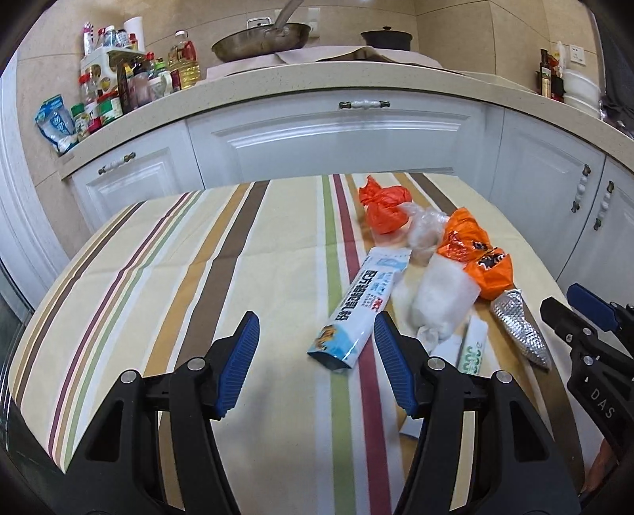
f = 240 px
From where the picture was taken, the white wad at (443, 300) is about 0.152 m away.
From where the picture was taken, the red-orange bag at (382, 206) is about 0.233 m away.
From where the picture was taken, the orange printed bag at (475, 258) is about 0.178 m away.
From where the picture was taken, the silver foil wrapper at (520, 329) is about 0.137 m away.
From where the picture was taken, the striped tablecloth at (166, 277) is about 0.247 m away.
From where the picture was taken, the blue-and-white packet at (363, 309) is about 0.167 m away.
